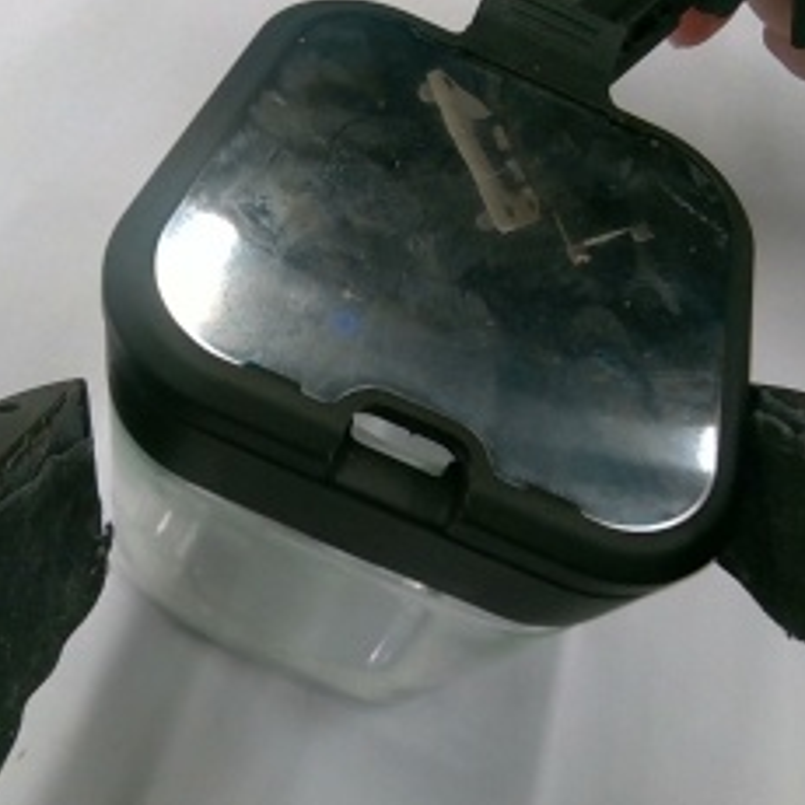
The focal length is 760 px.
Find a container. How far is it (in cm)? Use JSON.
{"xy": [428, 257], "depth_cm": 9.1}
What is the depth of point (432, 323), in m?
0.085
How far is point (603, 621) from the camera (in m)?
0.166
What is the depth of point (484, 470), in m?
0.077
